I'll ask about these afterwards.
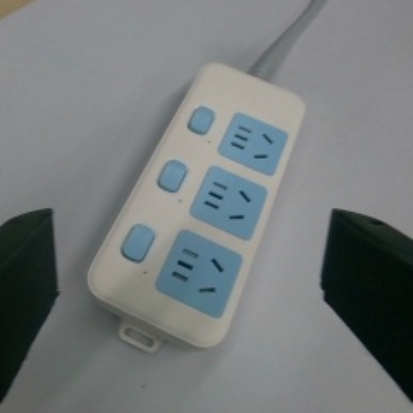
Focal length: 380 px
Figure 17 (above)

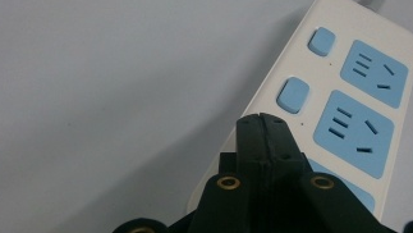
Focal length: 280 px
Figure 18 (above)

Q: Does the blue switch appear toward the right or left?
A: Right
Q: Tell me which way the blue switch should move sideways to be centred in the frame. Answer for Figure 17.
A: Right
